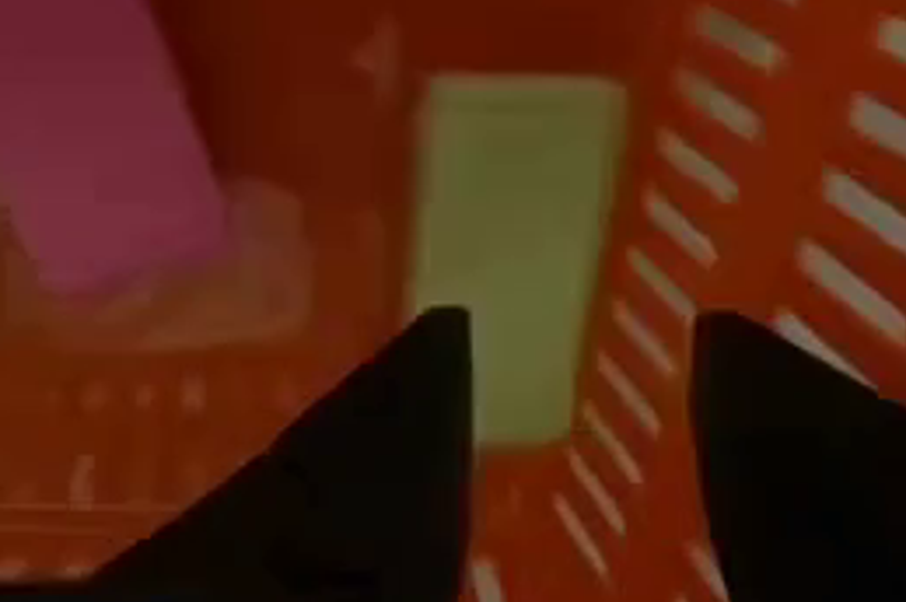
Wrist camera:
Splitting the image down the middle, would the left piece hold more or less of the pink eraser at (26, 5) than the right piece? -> More
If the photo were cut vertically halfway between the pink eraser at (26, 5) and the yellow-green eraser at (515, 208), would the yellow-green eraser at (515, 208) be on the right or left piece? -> Right
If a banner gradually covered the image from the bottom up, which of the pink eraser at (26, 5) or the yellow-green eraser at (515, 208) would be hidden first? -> The yellow-green eraser
